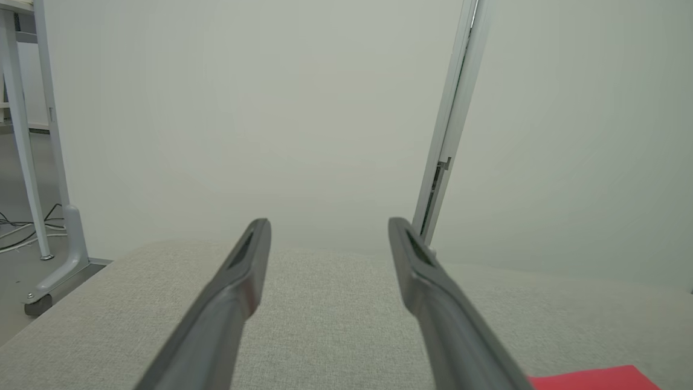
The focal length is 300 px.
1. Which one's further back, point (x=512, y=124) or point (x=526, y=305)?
Point (x=512, y=124).
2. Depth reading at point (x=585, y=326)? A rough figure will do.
Roughly 37 centimetres.
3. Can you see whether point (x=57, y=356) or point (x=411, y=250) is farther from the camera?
Point (x=57, y=356).
